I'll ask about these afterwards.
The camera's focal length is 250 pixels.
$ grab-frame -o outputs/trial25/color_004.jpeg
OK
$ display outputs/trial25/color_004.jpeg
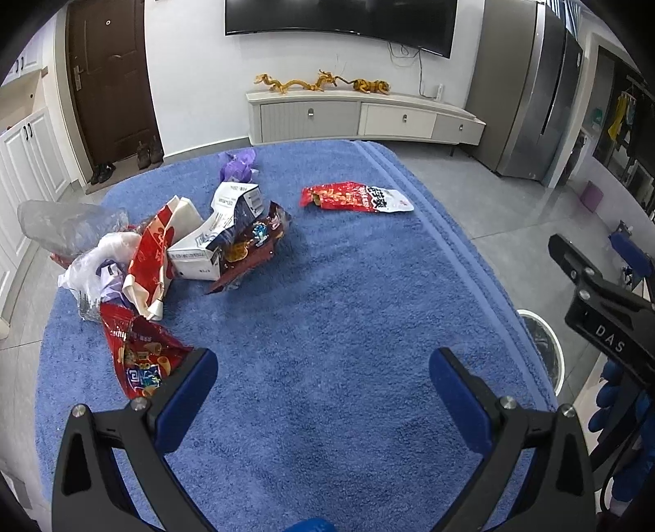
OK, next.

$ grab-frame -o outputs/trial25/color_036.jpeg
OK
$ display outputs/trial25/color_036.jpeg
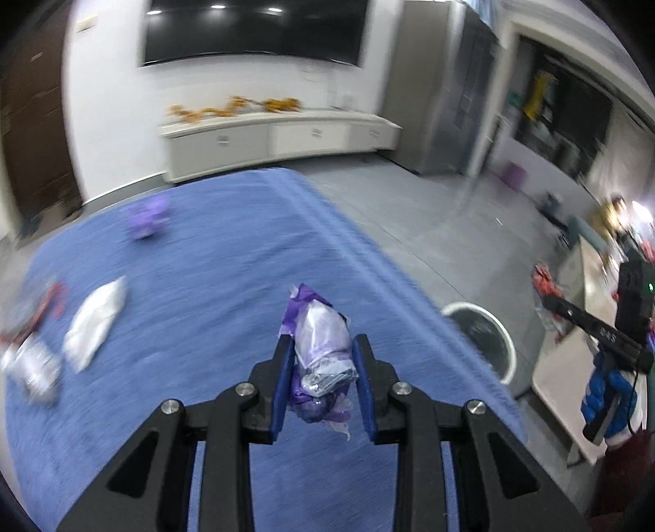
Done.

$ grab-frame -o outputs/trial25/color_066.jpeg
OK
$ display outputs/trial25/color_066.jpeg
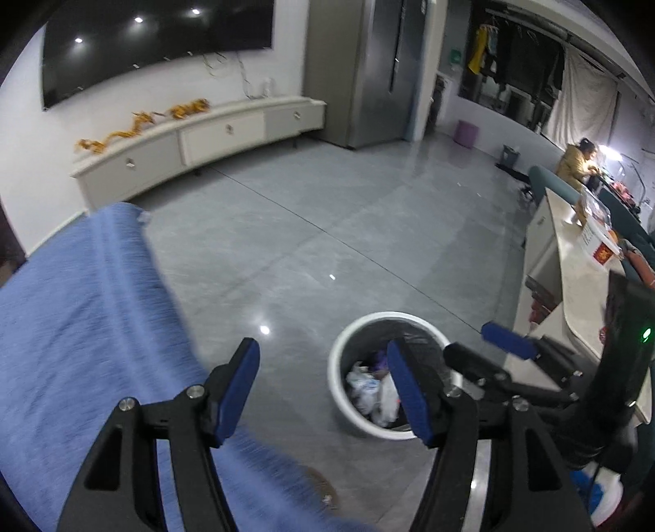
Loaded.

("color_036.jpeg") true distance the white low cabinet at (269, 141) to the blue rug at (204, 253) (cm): 128.0
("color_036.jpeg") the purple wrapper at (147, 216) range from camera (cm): 27.0
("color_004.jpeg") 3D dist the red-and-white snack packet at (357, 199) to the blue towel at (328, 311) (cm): 16.6
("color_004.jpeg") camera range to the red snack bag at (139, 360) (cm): 13.5
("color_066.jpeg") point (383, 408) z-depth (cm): 44.7
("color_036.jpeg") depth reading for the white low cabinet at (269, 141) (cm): 130.9
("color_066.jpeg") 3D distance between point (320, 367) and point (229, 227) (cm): 72.0
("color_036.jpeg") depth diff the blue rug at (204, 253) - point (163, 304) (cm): 6.0
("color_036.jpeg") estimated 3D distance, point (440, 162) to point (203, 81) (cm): 203.0
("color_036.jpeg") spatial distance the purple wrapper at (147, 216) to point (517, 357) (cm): 124.2
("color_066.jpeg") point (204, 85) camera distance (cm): 113.2
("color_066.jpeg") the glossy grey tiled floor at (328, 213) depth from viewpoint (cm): 116.6
